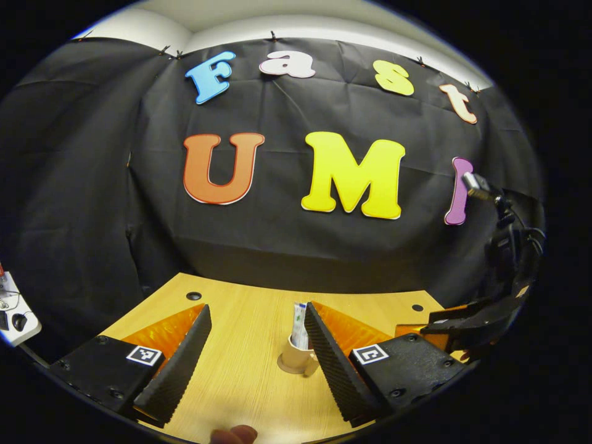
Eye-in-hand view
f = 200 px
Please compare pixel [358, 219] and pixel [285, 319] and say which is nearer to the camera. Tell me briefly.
Pixel [285, 319], I think.
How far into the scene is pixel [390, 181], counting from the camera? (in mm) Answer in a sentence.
Pixel [390, 181] sits about 594 mm away.
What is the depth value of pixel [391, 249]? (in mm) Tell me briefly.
Estimated at 615 mm.
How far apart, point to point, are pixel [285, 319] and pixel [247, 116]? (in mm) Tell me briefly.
Around 760 mm, point to point.
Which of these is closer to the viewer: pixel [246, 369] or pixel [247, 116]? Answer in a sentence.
That would be pixel [246, 369].
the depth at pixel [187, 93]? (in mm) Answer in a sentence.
That's 563 mm.
